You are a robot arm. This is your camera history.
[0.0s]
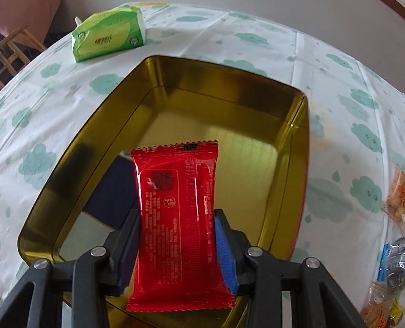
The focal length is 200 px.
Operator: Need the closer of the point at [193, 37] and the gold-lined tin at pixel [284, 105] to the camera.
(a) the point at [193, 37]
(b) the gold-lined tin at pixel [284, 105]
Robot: (b)
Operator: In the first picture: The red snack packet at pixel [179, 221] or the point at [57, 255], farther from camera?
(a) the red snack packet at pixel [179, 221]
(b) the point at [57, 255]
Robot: (b)
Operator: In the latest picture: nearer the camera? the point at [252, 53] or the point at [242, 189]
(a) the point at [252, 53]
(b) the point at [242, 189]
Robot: (b)
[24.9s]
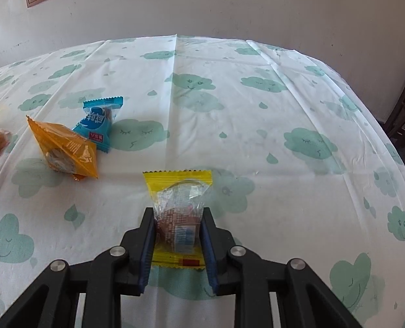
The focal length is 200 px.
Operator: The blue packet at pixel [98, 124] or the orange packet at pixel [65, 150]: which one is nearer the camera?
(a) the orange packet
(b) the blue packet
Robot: (a)
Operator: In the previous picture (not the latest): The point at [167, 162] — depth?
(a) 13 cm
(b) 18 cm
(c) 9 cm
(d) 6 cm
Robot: (a)
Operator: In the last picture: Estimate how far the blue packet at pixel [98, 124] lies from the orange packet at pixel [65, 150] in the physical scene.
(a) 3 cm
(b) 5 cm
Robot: (b)
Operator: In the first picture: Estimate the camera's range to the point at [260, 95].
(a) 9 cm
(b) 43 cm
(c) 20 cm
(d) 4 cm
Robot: (c)
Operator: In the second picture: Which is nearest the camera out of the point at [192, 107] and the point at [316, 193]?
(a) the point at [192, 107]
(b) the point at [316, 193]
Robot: (b)
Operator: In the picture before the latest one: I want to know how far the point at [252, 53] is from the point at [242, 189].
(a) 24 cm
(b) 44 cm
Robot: (a)
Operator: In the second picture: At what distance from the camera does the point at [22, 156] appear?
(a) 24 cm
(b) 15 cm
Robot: (b)
